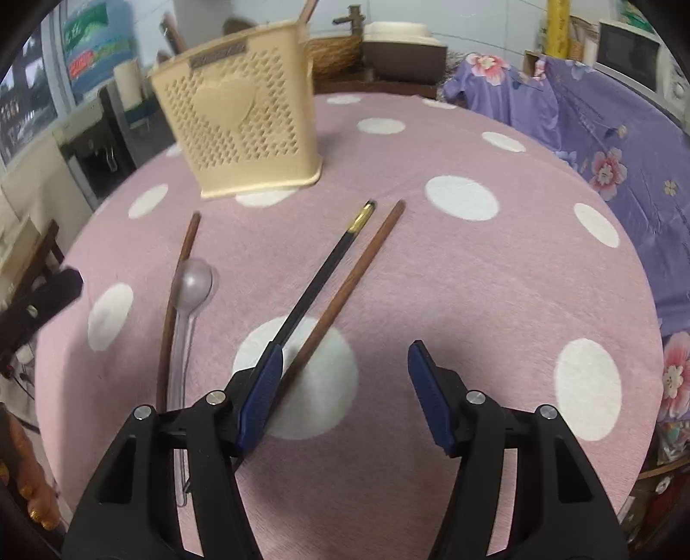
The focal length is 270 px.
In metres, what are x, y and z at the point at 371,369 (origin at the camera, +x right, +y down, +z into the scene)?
(0.013, 0.047, 0.130)

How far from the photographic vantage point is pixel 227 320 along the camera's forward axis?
0.154 metres

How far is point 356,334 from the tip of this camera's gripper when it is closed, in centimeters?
1.6

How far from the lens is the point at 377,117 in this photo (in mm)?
360

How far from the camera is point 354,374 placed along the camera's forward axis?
5.09 inches

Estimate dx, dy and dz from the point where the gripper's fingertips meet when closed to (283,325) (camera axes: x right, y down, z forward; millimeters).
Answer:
(-36, -10, 18)

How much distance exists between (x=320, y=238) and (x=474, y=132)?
0.310m

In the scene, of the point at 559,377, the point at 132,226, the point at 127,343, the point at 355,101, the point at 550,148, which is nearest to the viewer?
the point at 559,377

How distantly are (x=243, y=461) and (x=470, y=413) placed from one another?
108 millimetres

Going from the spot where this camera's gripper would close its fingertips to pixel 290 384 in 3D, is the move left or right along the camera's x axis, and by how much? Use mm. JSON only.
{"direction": "left", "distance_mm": 29}

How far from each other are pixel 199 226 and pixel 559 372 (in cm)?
30.4

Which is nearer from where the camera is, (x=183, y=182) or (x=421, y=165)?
(x=421, y=165)

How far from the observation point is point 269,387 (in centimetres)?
9.4

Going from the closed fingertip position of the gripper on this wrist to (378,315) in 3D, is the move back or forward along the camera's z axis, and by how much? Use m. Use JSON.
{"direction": "forward", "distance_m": 0.020}

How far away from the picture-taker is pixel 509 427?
0.202 feet

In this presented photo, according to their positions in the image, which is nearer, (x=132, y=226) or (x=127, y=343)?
(x=127, y=343)

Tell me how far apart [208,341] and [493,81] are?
2.672 ft

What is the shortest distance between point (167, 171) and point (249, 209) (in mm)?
241

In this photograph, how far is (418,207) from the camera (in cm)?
20.8

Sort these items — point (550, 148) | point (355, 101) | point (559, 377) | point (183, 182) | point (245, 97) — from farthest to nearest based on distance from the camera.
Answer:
point (550, 148) > point (355, 101) > point (183, 182) > point (245, 97) > point (559, 377)

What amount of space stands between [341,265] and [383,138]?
0.715 feet

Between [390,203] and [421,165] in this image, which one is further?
[421,165]

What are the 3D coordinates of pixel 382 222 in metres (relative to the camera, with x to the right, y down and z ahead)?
(0.029, -0.043, 0.199)

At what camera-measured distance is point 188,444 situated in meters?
0.051

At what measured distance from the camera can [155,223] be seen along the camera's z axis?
9.30 inches

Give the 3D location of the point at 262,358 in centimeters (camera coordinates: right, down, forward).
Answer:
(-3.3, 3.3, 10.1)

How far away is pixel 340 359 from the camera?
0.443ft
